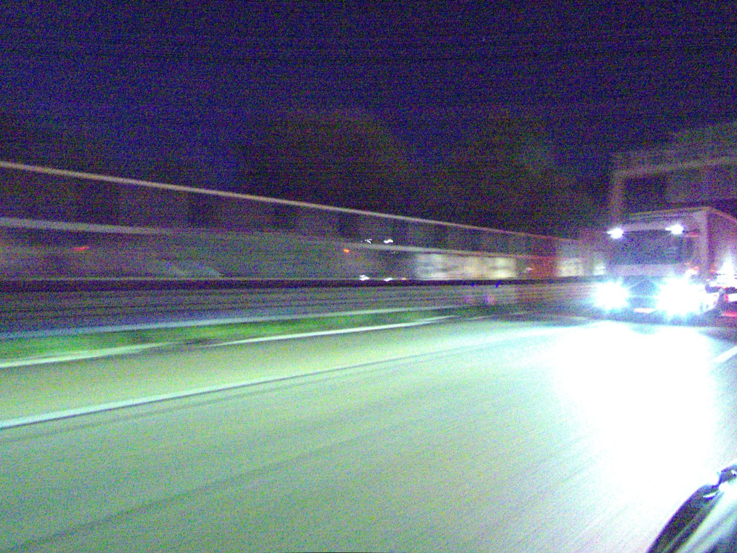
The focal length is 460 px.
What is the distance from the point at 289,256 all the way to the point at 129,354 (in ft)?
19.2

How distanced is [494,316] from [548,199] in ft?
50.2

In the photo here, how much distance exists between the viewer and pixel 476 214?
24.5 meters

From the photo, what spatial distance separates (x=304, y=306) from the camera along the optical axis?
1150 cm

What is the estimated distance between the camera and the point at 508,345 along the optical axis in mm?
9863

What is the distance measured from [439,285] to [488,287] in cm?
188

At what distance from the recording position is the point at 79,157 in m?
9.94

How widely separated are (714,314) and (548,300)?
5.91 metres

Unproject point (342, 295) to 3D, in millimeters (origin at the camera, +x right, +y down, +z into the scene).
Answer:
(-731, 486, 12453)

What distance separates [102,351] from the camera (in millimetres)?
8154

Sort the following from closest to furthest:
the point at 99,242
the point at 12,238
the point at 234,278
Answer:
the point at 12,238 → the point at 99,242 → the point at 234,278

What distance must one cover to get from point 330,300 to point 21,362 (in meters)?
6.89

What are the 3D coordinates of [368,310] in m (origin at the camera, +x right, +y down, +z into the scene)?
(-0.03, 0.95, 13.09)

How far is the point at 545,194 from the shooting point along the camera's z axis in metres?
30.0

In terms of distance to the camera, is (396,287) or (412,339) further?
(396,287)

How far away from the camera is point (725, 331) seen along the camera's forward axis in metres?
13.3

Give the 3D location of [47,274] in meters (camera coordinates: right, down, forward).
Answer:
(-6.65, -0.03, 9.02)

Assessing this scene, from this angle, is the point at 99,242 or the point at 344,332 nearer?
the point at 99,242

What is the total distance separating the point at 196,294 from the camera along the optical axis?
963cm

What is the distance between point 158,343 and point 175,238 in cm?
292

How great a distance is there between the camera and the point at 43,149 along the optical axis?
9.36 meters

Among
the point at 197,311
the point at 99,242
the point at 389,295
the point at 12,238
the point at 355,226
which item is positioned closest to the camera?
the point at 12,238

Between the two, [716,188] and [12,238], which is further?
[716,188]
